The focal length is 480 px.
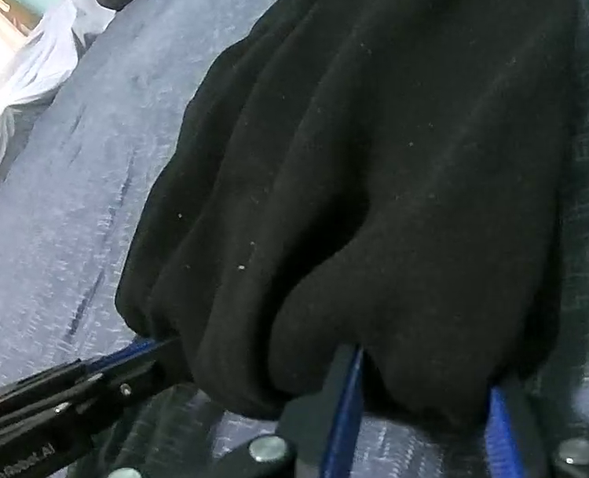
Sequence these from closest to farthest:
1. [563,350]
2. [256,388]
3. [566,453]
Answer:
[566,453] → [563,350] → [256,388]

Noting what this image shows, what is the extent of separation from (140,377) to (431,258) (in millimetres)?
133

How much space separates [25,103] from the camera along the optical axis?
41.36 inches

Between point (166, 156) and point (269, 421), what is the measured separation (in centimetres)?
26.2

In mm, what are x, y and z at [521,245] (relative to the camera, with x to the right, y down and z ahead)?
(56, 2, 110)

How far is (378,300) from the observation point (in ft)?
0.401

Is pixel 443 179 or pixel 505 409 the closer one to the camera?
pixel 505 409

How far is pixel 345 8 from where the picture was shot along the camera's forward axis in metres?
0.242

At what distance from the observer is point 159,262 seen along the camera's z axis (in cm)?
23.1

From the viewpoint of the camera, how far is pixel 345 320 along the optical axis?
5.03 inches

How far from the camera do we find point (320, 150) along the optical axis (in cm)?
16.5

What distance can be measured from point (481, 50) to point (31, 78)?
1371 millimetres

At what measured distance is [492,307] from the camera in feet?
0.347

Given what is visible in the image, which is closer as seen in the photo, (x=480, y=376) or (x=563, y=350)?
(x=480, y=376)

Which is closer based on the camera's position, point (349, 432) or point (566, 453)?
point (566, 453)

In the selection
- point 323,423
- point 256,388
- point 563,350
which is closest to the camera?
point 323,423

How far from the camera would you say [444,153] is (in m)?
0.136

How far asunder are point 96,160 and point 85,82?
48.2 cm

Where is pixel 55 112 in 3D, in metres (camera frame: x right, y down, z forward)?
(-0.534, -0.261, 0.933)

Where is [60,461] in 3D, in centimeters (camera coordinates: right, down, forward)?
(-9.0, 7.7, 14.7)

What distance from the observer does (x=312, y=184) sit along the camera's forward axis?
16.1cm

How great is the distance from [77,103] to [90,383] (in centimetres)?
77.6

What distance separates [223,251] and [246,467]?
0.130 m
